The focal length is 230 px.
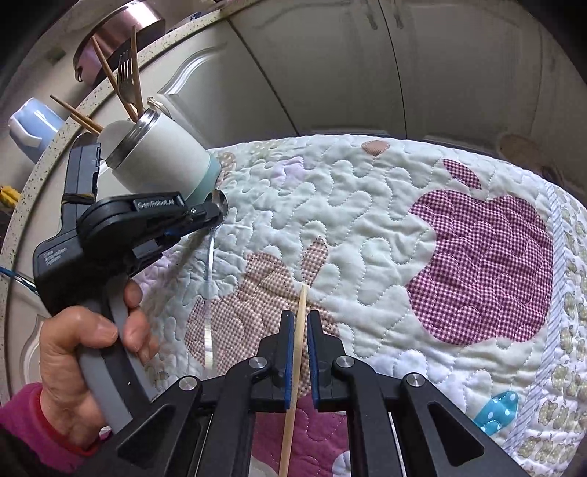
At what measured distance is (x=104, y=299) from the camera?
0.106m

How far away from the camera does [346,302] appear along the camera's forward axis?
141mm

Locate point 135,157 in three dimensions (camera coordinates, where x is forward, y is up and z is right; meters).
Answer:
(0.169, 0.104, -0.161)

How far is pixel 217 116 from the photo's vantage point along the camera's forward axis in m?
0.532

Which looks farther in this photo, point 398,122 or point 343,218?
point 398,122

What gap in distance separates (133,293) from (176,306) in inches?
3.14

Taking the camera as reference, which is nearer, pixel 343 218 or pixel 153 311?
pixel 343 218

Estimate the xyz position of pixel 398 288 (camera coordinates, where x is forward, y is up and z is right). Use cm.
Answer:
(13.1, -1.8, 6.5)

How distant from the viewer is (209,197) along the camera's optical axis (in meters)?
0.235

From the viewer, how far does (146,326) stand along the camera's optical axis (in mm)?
124

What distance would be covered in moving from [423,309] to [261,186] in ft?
0.587

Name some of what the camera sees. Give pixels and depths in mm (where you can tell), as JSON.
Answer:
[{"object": "spoon", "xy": [220, 199], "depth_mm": 228}, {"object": "pink pot", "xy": [110, 40]}, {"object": "fork", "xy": [126, 73]}, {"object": "single wooden chopstick", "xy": [298, 342]}, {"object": "patchwork quilt", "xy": [366, 219], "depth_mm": 158}, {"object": "blue container", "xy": [33, 122]}]

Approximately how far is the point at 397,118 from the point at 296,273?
0.750m

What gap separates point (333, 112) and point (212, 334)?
32.83 inches

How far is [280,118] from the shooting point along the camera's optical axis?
2.497 feet

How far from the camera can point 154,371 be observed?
0.179 m

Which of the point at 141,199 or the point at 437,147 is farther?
the point at 437,147

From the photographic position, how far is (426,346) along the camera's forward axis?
0.361ft
